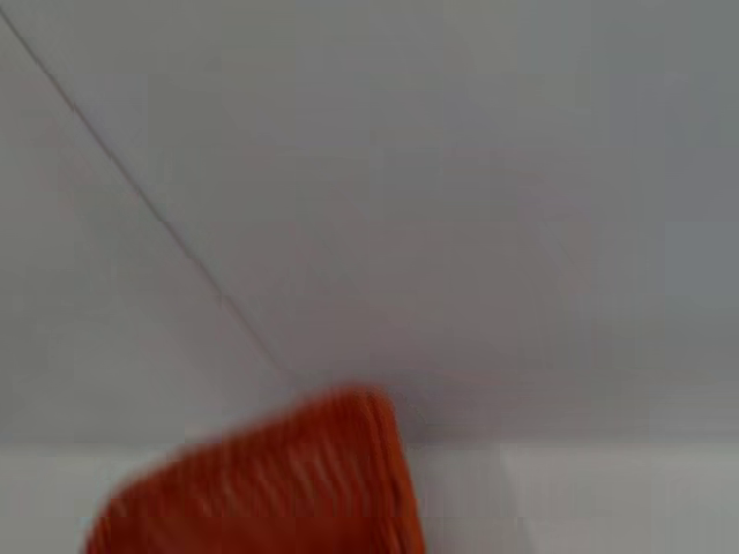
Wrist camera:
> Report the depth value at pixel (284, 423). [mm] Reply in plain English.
The distance from the camera to pixel (284, 423) is 462 mm.
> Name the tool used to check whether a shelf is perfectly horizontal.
A spirit level
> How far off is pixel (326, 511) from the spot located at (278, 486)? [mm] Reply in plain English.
The vector from the spot located at (278, 486) to pixel (326, 511) has a length of 37 mm.
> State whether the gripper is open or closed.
It can't be told from this photo, because no pair of gripper fingers is clearly in view.
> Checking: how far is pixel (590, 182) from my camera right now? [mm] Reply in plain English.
From the viewpoint of this photo, pixel (590, 182) is 299 mm away.
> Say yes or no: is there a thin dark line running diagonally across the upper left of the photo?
Yes, there is.
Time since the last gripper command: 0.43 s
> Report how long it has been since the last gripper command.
It has been 0.43 s since the last gripper command.
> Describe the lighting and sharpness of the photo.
The photo is dimly lit and blurry.
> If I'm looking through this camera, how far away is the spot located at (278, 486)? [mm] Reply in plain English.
From where the picture was taken, the spot located at (278, 486) is about 475 mm away.
